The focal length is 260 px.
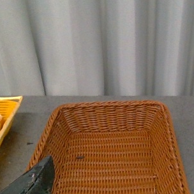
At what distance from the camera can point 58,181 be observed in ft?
1.469

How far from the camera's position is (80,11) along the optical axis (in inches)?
24.43

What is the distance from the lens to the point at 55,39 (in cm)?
66.7

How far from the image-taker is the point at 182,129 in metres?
0.567

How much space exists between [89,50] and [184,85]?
0.943 ft

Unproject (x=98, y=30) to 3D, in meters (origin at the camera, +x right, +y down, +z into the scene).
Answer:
(0.006, -0.169, 0.655)

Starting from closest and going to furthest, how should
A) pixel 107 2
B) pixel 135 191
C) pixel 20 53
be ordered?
pixel 135 191
pixel 107 2
pixel 20 53

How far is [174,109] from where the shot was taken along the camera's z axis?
2.146ft

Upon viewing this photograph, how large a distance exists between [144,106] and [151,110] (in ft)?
0.060

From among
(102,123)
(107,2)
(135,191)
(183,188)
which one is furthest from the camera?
(107,2)

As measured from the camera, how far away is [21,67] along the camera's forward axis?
2.333ft

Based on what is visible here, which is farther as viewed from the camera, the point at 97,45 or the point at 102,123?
the point at 97,45

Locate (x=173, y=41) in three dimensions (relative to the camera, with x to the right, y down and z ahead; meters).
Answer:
(0.199, -0.144, 0.645)

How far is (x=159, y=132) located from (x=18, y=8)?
43.8 centimetres

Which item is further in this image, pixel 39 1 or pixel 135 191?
pixel 39 1

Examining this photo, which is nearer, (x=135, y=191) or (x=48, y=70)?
(x=135, y=191)

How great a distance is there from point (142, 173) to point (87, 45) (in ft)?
1.191

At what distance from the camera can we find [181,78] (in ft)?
2.258

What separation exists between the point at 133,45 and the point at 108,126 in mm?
227

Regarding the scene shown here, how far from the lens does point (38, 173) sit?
87 mm

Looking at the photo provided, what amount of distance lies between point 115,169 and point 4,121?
0.299m

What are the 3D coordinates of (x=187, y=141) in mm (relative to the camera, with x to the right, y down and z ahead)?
(197, 96, 526)

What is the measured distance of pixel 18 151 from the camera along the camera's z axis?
55.4 centimetres
